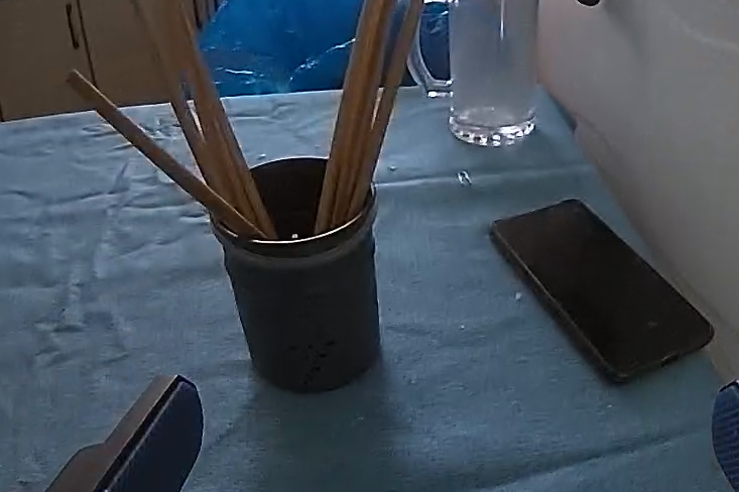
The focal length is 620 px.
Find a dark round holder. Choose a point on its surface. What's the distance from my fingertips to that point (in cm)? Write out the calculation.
Where the fingertips would meet: pixel (461, 372), depth ≈ 12.9 cm
Dark round holder: pixel (308, 293), depth ≈ 27.4 cm
Forward = object depth − fingertip depth = 27.4 − 12.9 = 14.5 cm
Right of the fingertips ≈ -6.8 cm
Down from the fingertips ≈ 0.5 cm
Total distance = √(forward² + right² + down²) = √(14.5² + (-6.8)² + 0.5²) = 16.0 cm
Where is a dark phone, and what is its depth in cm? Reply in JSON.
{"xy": [599, 288], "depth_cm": 37.2}
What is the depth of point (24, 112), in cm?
147.7
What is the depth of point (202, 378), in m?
0.312
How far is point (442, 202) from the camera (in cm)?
47.1
